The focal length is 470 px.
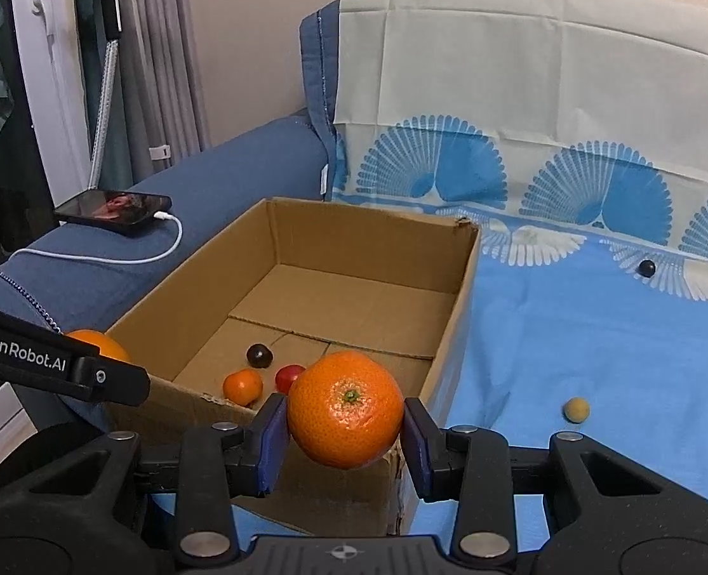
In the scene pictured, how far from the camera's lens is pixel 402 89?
78.0 cm

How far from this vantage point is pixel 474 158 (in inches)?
30.48

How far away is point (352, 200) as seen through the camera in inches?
34.65

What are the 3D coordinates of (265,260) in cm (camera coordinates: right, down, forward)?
(-11.9, -3.7, 63.5)

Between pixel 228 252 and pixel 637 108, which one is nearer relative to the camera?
pixel 228 252

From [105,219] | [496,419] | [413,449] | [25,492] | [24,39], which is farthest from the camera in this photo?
[24,39]

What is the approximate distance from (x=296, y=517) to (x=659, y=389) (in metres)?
0.41

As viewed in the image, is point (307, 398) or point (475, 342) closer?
point (307, 398)

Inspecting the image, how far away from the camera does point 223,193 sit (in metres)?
0.62

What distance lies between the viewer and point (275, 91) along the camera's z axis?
108.9 centimetres

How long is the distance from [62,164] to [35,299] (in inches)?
35.43

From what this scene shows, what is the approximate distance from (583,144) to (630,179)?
3.87 inches

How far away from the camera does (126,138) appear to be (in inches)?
37.34

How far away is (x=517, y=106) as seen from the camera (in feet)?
2.35

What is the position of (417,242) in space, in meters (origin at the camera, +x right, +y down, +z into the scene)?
(0.077, -0.055, 0.571)

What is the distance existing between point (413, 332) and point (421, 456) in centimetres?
43.2

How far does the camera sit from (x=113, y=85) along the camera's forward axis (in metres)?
0.84

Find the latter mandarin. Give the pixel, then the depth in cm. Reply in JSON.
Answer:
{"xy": [346, 410], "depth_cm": 12.6}
